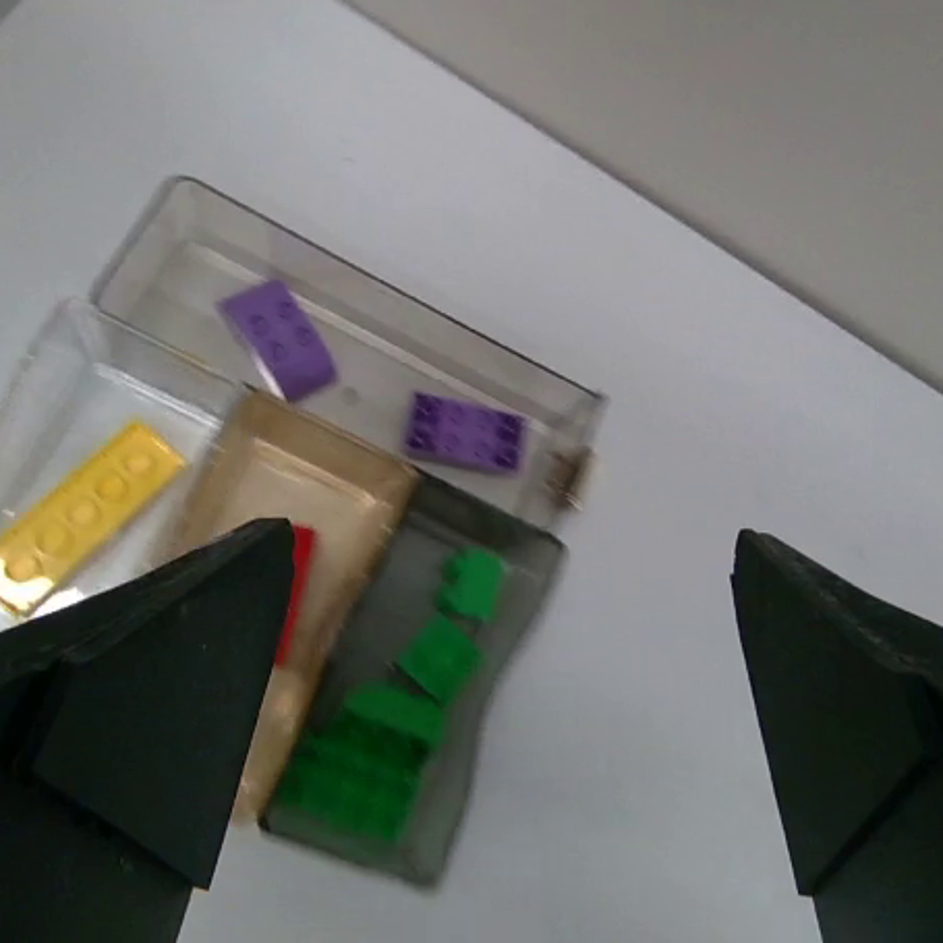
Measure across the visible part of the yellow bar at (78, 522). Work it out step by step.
Real span ≈ 3.3 cm
Opposite edges: (50, 490), (100, 546)
Apparent span = √((100 − 50)² + (546 − 490)²) = 75 px
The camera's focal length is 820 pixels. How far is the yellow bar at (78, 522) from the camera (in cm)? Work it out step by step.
Distance = focal length × real span ÷ apparent span = 820 × 3.3 ÷ 75 = 36.1 cm
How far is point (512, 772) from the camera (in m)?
0.425
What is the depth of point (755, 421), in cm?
53.9
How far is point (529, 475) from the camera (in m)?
0.467
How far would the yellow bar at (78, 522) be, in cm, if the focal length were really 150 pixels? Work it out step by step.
Distance = focal length × real span ÷ apparent span = 150 × 3.3 ÷ 75 = 6.6 cm
